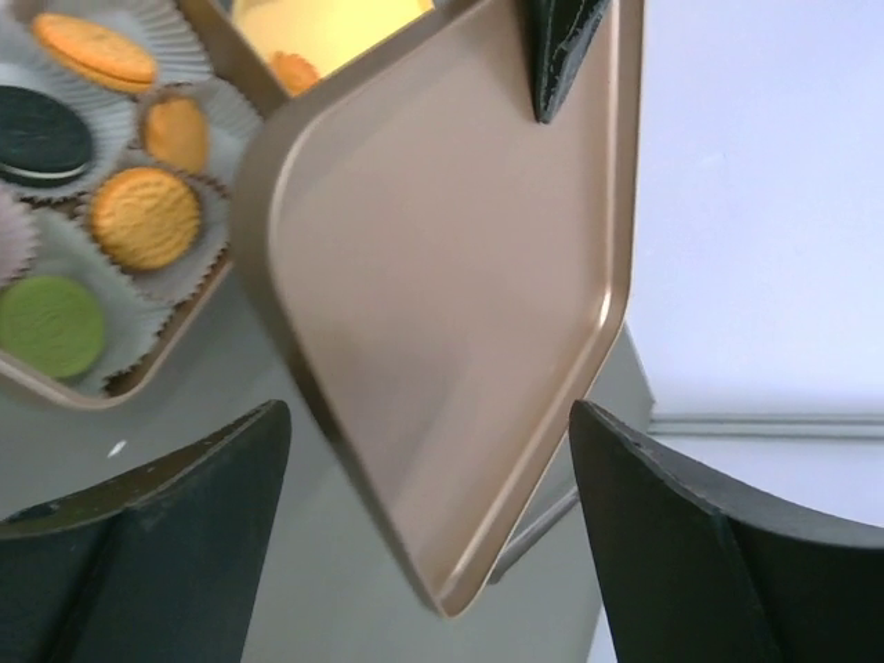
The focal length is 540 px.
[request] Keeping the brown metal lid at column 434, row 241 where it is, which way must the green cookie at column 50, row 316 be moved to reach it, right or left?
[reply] right
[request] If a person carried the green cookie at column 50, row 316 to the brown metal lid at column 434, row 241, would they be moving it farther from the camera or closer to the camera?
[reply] closer
